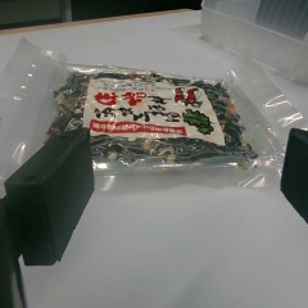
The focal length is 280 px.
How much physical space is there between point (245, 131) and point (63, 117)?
166 mm

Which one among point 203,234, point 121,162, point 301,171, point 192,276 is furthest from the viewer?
point 121,162

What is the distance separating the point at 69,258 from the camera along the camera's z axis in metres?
0.16

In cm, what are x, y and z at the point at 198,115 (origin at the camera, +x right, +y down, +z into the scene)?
(4.1, -3.5, 25.4)

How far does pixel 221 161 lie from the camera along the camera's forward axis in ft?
0.71

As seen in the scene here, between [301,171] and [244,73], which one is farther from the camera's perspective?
[244,73]

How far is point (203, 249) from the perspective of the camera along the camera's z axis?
6.72 inches

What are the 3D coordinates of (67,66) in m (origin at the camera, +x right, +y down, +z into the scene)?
(-0.093, -0.095, 0.308)

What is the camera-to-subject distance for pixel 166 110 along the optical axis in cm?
25.5

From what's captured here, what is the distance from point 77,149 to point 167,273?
10.3 cm

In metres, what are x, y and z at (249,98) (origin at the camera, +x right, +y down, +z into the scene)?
(0.114, -0.066, 0.324)

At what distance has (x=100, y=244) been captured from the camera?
0.17 meters

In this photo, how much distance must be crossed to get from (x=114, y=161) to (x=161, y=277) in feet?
0.28

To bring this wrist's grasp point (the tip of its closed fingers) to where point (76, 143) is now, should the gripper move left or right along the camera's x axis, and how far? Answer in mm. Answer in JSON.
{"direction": "left", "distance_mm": 35}

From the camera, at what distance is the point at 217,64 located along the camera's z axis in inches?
15.73

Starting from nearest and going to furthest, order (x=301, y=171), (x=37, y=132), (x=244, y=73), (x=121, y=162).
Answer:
1. (x=301, y=171)
2. (x=121, y=162)
3. (x=37, y=132)
4. (x=244, y=73)

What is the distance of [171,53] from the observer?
1.357ft

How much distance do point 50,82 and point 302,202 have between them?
10.05 inches

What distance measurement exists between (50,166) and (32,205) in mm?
11

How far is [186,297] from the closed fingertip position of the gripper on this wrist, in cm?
9.1

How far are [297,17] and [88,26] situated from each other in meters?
0.35

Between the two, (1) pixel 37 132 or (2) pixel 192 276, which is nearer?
(2) pixel 192 276

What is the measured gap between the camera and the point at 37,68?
28.9 centimetres

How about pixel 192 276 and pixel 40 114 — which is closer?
pixel 192 276

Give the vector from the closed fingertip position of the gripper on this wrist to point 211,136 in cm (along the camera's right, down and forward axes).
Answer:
(3.8, -1.0, 12.8)

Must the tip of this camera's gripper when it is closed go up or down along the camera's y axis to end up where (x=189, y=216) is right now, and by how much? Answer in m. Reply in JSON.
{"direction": "down", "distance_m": 0.047}

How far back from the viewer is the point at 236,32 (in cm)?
41.6
